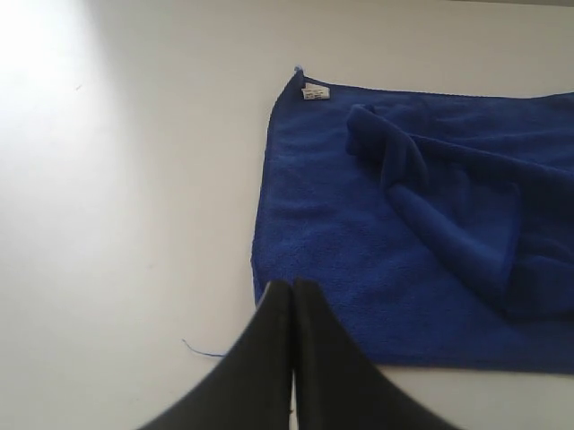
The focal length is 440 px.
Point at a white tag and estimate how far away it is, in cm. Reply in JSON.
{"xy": [314, 92], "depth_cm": 41.8}
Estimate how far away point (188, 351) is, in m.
0.233
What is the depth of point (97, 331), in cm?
24.0
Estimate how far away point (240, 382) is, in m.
0.071
